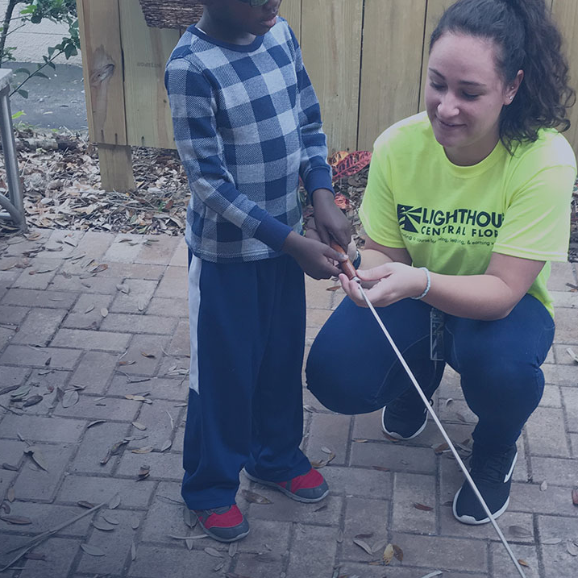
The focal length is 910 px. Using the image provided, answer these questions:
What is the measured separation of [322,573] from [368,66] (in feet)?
9.15

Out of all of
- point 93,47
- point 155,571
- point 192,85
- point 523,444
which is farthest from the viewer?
point 93,47

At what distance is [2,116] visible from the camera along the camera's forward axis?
444 centimetres

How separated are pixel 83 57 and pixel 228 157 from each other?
8.68ft

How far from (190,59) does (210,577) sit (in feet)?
4.73

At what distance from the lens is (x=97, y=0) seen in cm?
463

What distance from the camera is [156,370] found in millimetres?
3581

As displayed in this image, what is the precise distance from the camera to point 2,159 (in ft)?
18.1

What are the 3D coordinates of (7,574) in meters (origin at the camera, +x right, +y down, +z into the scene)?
(-0.81, 0.82, 2.63)

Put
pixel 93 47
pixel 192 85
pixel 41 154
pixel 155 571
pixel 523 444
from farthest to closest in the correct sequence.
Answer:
pixel 41 154, pixel 93 47, pixel 523 444, pixel 155 571, pixel 192 85

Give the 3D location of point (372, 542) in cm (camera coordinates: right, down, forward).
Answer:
(25, 77, 273)

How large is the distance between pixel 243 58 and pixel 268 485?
1.40m

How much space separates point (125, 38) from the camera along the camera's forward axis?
15.4ft

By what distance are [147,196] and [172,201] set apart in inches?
6.4

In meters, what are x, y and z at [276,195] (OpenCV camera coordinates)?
(-0.03, -0.25, 2.44)

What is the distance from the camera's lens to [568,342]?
147 inches

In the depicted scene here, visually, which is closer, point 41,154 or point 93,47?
point 93,47

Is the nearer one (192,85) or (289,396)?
(192,85)

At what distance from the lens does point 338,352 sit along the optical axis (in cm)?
271

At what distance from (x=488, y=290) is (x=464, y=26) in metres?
0.70

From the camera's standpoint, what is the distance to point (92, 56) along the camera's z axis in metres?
4.75

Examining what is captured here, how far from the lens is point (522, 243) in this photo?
2.45 m

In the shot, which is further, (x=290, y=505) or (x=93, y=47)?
(x=93, y=47)
